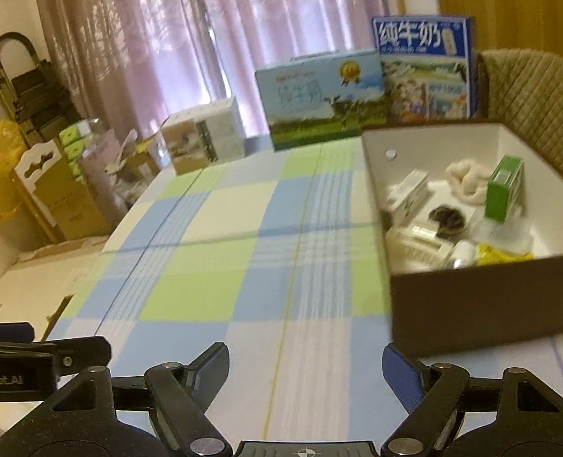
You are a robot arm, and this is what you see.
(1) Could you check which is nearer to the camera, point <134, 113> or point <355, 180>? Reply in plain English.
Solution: Should be point <355, 180>.
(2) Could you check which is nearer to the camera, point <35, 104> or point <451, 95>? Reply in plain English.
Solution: Should be point <451, 95>.
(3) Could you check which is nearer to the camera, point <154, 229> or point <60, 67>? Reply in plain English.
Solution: Should be point <154, 229>.
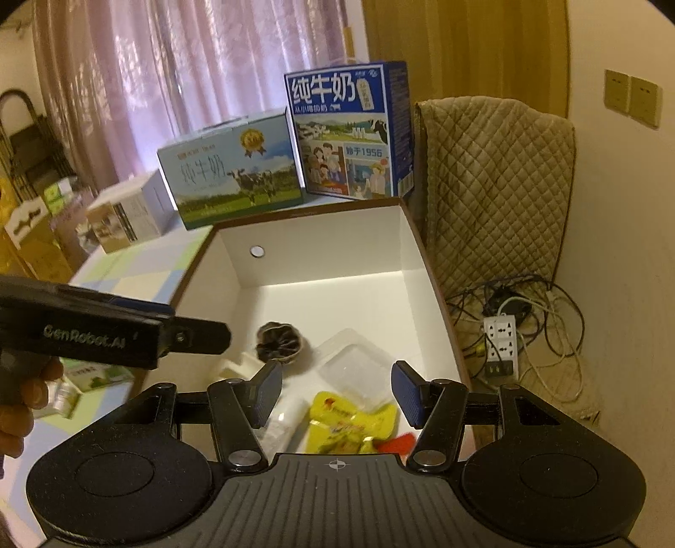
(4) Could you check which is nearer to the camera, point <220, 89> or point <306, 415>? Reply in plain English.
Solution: Should be point <306, 415>.
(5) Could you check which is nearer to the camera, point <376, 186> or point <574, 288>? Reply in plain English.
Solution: Should be point <376, 186>.
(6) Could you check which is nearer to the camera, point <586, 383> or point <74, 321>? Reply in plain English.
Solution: Should be point <74, 321>.
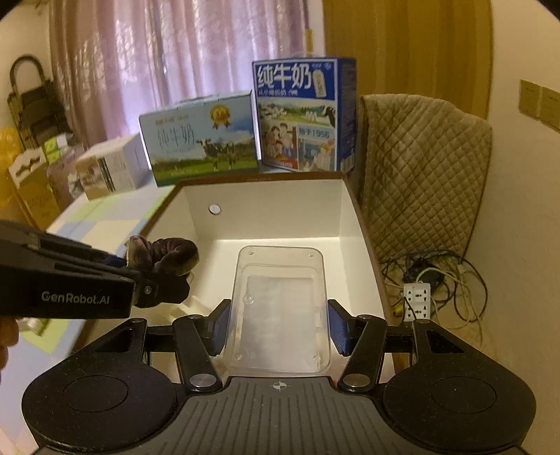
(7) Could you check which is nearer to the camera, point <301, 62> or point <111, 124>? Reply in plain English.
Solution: Should be point <301, 62>.
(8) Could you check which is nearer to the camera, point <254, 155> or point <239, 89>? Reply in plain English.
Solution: Should be point <254, 155>.
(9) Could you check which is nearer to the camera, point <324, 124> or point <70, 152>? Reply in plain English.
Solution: Should be point <324, 124>.
